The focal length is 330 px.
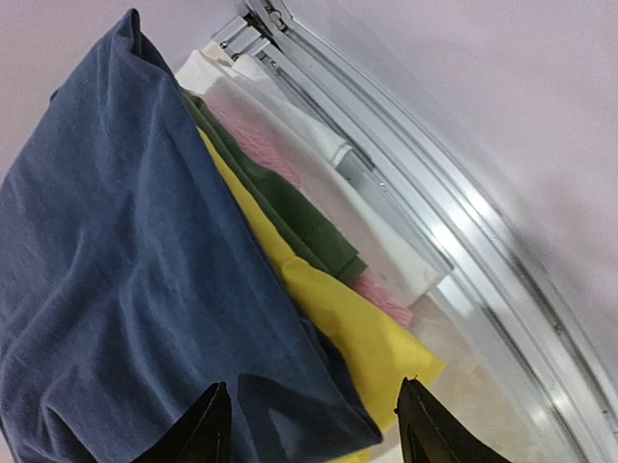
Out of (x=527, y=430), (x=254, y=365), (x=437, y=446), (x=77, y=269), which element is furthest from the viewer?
(x=527, y=430)

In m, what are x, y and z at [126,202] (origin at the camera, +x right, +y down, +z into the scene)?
(-0.073, -0.011, 0.117)

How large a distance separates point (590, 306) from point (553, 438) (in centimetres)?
8.6

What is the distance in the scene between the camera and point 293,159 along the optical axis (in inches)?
7.55

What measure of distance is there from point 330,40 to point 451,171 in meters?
0.152

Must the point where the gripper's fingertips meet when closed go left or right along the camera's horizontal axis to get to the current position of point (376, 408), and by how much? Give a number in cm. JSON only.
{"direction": "right", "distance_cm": 2.2}

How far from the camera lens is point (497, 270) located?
195 mm

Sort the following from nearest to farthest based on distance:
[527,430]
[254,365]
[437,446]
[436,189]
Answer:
[437,446] < [254,365] < [527,430] < [436,189]

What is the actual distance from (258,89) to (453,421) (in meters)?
0.218

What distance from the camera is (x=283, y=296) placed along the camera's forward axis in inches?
3.70

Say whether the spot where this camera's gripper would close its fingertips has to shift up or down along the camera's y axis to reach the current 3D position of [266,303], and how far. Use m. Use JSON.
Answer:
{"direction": "up", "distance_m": 0.031}

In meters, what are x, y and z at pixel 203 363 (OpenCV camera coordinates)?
(-0.035, 0.043, 0.097)

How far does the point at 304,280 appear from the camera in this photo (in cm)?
10.4

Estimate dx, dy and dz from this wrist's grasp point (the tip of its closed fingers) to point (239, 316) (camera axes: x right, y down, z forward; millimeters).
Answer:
(-23, -26, 4)

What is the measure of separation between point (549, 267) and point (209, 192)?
0.684 feet

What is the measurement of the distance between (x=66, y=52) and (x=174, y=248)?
10.24 inches

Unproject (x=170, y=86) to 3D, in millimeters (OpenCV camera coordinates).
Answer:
(-55, -56, 113)

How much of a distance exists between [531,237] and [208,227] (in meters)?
0.192

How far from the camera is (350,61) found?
0.250 meters

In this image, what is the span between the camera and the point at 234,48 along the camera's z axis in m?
0.281

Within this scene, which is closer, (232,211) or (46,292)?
(232,211)

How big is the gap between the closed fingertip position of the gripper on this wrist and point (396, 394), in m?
0.031

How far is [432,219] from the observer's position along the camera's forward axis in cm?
20.5

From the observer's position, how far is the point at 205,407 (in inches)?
3.01

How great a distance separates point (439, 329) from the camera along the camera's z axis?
172 millimetres

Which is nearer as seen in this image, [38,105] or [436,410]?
[436,410]

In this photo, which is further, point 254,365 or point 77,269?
point 77,269
